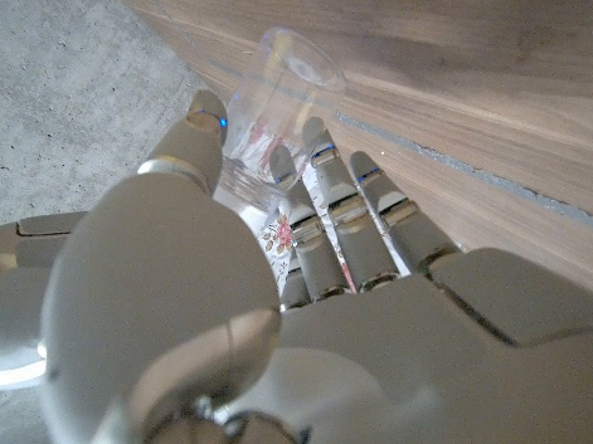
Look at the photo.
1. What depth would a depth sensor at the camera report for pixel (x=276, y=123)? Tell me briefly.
It's roughly 126 millimetres from the lens.
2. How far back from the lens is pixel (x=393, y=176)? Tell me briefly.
About 392 millimetres from the camera.
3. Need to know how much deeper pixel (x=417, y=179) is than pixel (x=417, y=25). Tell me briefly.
The gap is 190 millimetres.
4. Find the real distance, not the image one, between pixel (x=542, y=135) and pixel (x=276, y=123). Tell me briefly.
About 145 millimetres apart.
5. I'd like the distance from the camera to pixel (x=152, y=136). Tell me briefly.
Looks like 705 millimetres.
